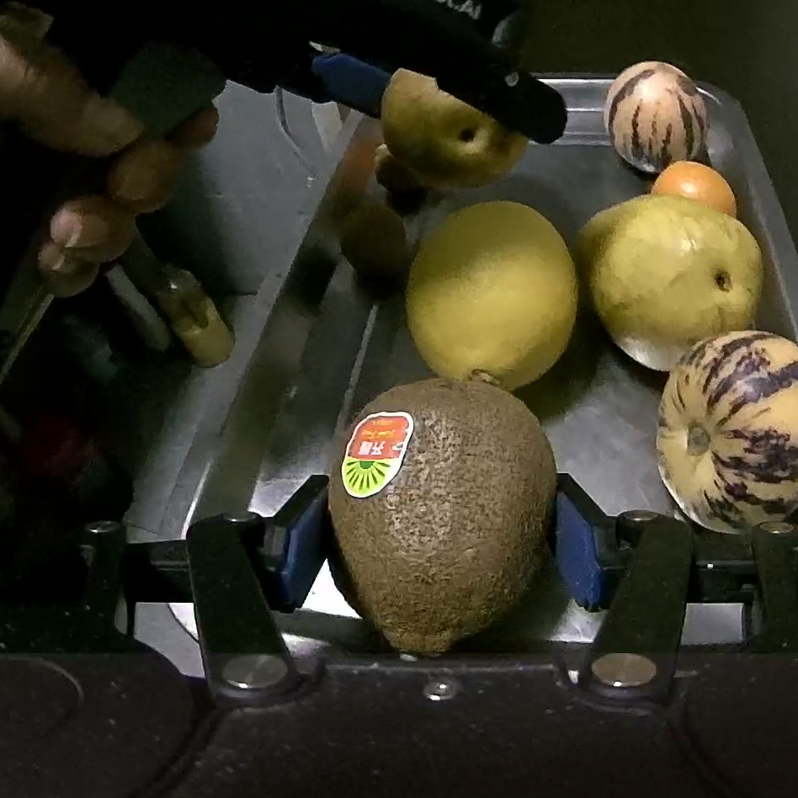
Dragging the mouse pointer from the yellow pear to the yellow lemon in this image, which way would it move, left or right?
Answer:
left
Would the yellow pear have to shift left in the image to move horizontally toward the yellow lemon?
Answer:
yes
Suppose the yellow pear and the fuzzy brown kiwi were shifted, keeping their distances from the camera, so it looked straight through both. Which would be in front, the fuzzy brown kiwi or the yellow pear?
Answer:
the fuzzy brown kiwi
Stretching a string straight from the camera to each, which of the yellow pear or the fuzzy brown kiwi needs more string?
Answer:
the yellow pear
